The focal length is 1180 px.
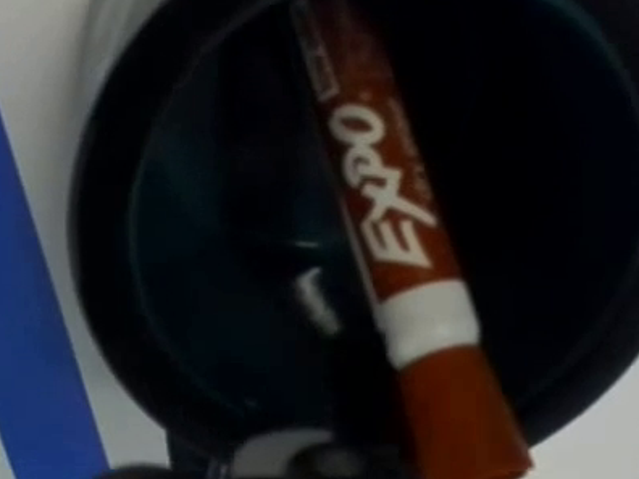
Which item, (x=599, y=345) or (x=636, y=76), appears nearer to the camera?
(x=636, y=76)

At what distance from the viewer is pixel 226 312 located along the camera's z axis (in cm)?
22.8

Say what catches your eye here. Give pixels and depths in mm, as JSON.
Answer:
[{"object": "marker", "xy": [384, 179], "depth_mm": 210}]

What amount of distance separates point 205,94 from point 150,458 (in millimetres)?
107

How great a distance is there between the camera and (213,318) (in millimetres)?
219

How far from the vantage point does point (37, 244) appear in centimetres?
27.7

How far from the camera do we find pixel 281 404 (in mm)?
210

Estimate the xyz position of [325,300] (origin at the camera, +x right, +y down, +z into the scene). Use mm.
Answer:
(1, 13, 255)

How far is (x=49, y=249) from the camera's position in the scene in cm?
27.8

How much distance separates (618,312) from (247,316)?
72mm

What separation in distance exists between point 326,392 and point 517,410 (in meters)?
0.035

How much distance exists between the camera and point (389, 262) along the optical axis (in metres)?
0.206

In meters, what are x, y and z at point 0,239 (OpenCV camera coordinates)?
(-0.074, 0.000, 0.274)

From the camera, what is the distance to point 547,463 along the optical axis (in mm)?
334

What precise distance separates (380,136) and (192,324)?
4.7 cm

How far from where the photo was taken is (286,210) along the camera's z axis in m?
0.269
